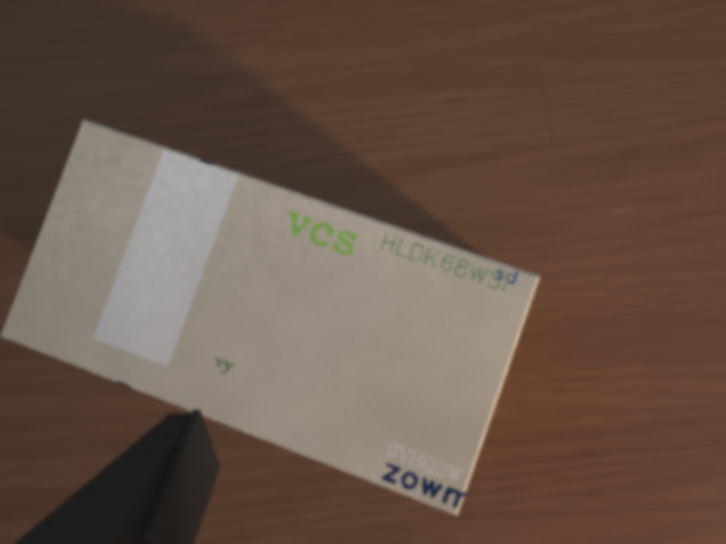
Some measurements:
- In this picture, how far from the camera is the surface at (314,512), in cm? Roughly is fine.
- It's about 24 centimetres away.
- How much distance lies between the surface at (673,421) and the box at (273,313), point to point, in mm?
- 161 millimetres
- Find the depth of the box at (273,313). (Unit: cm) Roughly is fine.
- Roughly 17 centimetres from the viewpoint.
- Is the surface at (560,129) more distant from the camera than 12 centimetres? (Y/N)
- Y
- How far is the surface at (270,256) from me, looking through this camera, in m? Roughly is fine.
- It's roughly 0.17 metres from the lens.
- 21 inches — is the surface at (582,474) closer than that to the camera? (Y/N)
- Y
